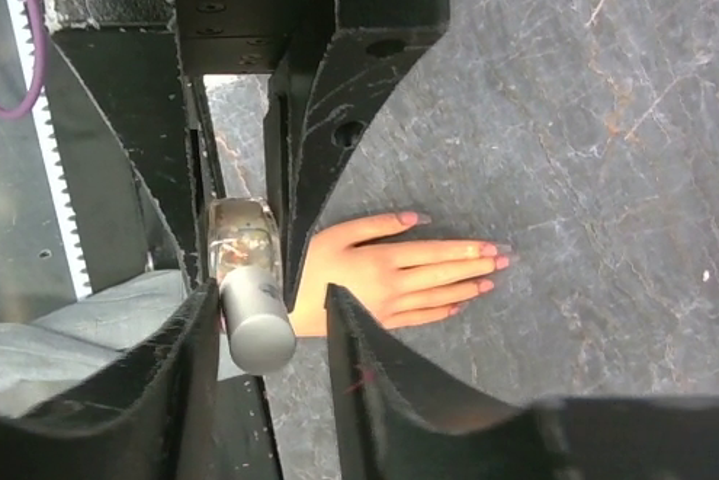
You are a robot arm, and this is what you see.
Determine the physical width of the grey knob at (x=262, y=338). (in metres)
About 0.015 m
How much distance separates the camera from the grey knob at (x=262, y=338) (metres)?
About 0.130 m
